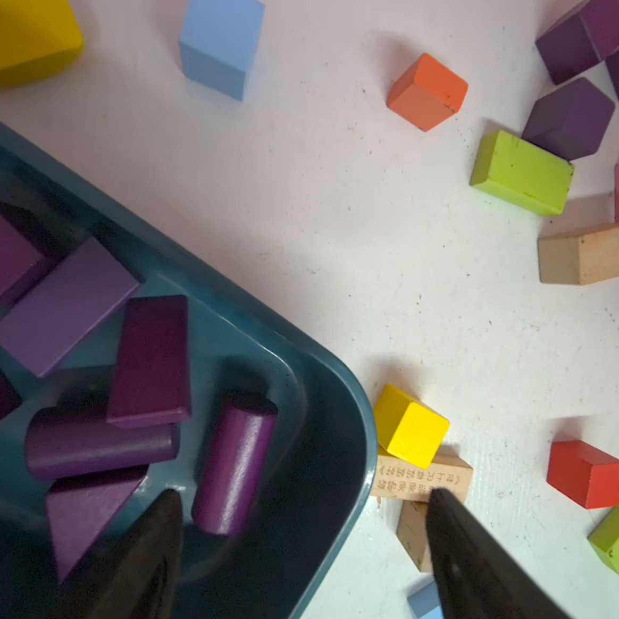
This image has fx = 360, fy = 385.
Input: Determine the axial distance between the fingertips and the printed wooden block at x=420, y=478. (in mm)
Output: The printed wooden block at x=420, y=478 is 88 mm ahead.
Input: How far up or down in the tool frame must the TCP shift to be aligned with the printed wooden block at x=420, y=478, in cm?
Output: It's 9.7 cm down.
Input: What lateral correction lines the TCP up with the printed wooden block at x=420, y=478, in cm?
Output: Approximately 7.1 cm right.
